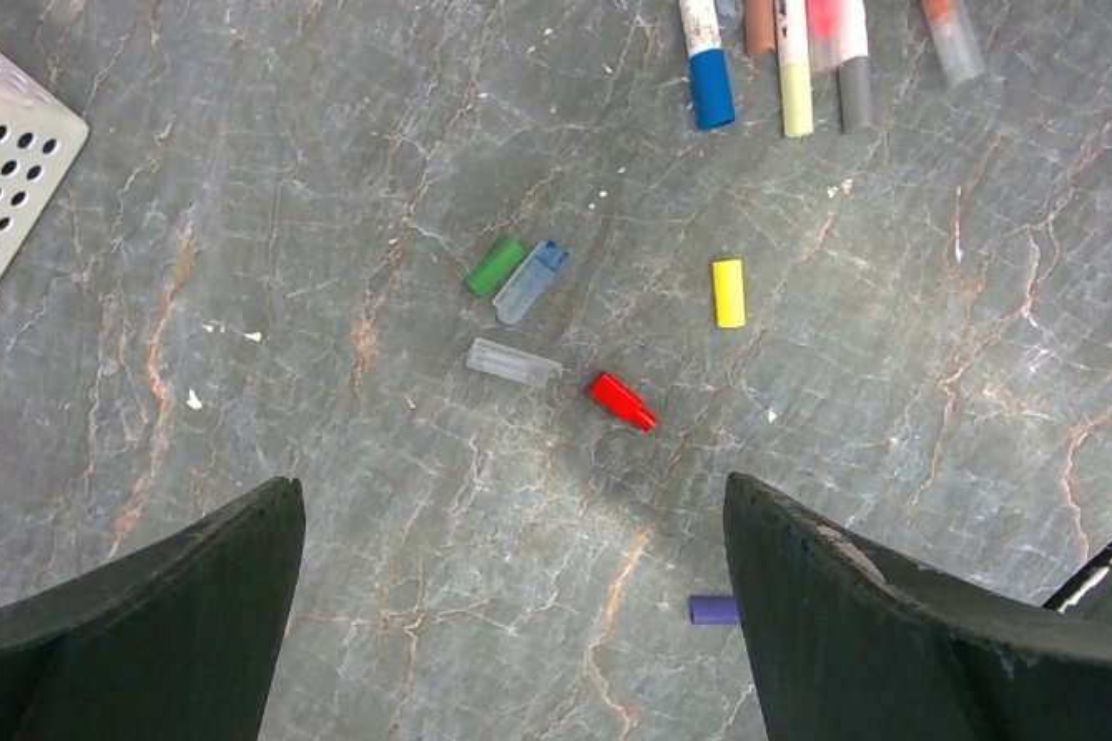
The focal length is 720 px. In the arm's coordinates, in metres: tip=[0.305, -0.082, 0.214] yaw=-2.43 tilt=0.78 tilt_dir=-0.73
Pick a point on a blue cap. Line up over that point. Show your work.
Blue cap: pixel (712, 87)
Going straight down, the gripper lands at: (565, 392)
Offset right in the picture ≈ 0.066 m
Offset up in the picture ≈ 0.136 m
Picture right, in the arm's axes = (cos(yaw), sin(yaw)) = (cos(-2.43), sin(-2.43)) = (-0.757, -0.653)
Picture up, in the arm's axes = (-sin(yaw), cos(yaw)) = (0.653, -0.757)
Move = offset right × picture right + offset up × picture up = 0.066 × (-0.757, -0.653) + 0.136 × (0.653, -0.757) = (0.039, -0.146) m
Goal = tip + move = (0.305, -0.082) + (0.039, -0.146) = (0.344, -0.228) m
Distance to move = √(0.039² + (-0.146)²) = 0.151 m
Lined up before moving (within 0.02 m)? 0.151 ≥ 0.02, so no
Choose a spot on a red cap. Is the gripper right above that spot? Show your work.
Red cap: pixel (609, 391)
Going straight down, the gripper lands at: (565, 392)
Offset right in the picture ≈ 0.022 m
Offset up in the picture ≈ 0.002 m
Picture right, in the arm's axes = (cos(yaw), sin(yaw)) = (cos(-2.43), sin(-2.43)) = (-0.757, -0.653)
Picture up, in the arm's axes = (-sin(yaw), cos(yaw)) = (0.653, -0.757)
Move = offset right × picture right + offset up × picture up = 0.022 × (-0.757, -0.653) + 0.002 × (0.653, -0.757) = (-0.015, -0.016) m
Goal = tip + move = (0.305, -0.082) + (-0.015, -0.016) = (0.290, -0.098) m
Distance to move = √((-0.015)² + (-0.016)²) = 0.022 m
Lined up (within 0.02 m)? 0.022 ≥ 0.02, so no
